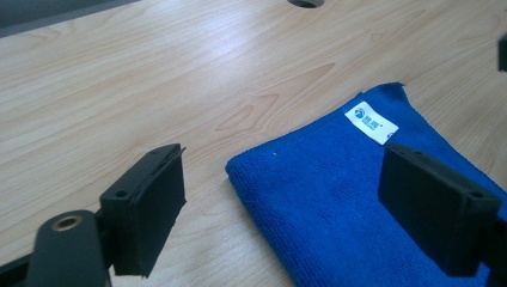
Which has the lower depth value, the white care label or the blue cloth?
the blue cloth
In three-dimensional space, how far apart are the white care label @ 373,124 and the blue cloth @ 303,178? (Unit: millimeters)
74 millimetres
Okay, and how long is the white care label? (Unit: millimeters)
34 millimetres
